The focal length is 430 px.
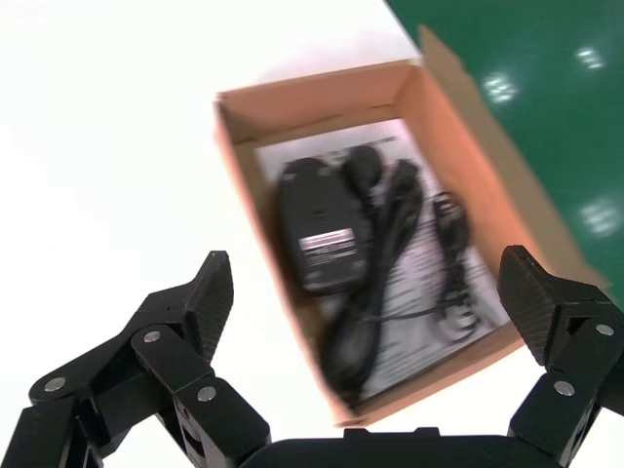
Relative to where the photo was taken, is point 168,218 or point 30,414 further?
point 168,218

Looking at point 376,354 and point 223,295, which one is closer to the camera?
point 223,295

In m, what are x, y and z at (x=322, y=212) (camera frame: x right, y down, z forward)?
(0.008, -0.016, 0.315)

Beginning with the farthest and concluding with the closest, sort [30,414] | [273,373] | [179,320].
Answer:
[273,373] → [179,320] → [30,414]

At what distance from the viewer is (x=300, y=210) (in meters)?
0.314

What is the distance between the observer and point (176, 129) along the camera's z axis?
14.30 inches

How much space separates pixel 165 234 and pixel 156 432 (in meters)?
0.136

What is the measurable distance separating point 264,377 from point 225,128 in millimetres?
191

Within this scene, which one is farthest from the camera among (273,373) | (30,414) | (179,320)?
(273,373)

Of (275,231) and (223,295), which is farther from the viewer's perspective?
(275,231)

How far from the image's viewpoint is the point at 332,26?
452mm

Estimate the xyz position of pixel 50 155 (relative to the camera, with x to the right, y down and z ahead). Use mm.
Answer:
(-196, -59, 330)

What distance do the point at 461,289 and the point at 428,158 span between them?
4.90 inches

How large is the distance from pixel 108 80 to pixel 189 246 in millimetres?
165

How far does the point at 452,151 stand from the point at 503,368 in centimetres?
18.3

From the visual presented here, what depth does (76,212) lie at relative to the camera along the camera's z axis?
1.040 feet

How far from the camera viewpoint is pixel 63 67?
0.363 meters

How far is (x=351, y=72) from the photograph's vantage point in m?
0.345

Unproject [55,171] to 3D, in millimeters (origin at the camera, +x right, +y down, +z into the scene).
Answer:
(-190, -47, 326)

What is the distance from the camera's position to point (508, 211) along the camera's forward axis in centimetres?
32.8

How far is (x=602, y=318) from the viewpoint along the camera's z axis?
0.098 metres

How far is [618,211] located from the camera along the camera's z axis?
0.442 m

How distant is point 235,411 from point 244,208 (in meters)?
0.274
